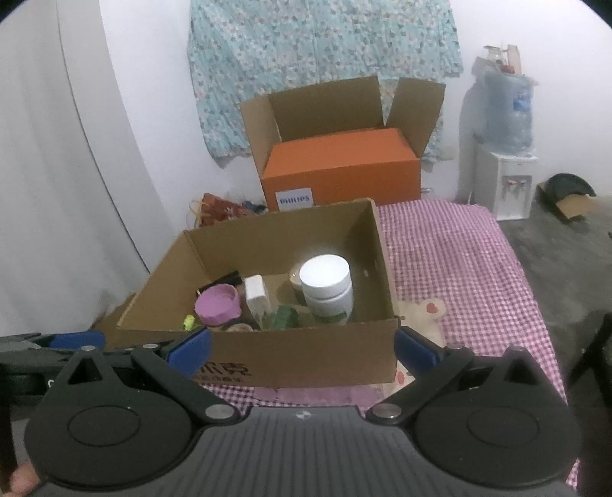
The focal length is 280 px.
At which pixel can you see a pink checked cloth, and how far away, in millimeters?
[459,264], 389 millimeters

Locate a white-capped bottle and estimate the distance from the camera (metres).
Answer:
[326,286], 0.265 metres

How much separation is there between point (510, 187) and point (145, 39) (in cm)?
178.2

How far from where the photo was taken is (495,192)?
1.115 metres

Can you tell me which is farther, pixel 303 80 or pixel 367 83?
pixel 303 80

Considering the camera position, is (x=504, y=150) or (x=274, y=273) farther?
(x=504, y=150)

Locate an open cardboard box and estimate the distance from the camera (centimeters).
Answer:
[316,351], 24.6 centimeters

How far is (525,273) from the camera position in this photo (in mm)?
923

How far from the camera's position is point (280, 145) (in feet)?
2.758

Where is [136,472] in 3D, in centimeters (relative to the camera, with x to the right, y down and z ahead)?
(-2.9, 3.7, 3.3)

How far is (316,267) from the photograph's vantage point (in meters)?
0.289

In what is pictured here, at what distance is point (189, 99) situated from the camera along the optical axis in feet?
3.887

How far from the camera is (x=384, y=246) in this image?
28.8 cm

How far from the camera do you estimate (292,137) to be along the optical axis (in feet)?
3.354

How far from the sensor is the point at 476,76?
38.67 inches

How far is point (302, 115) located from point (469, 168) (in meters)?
0.947

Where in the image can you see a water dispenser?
(507,142)

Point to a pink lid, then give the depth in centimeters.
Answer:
(217, 304), 42.3 centimeters

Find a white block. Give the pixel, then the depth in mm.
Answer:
(257, 292), 378 mm

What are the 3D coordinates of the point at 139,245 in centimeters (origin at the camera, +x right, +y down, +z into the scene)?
(-75.9, -7.0, 116.4)

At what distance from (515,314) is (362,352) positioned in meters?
0.230

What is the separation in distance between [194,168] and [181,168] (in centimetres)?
10.5

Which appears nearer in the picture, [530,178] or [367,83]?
[367,83]
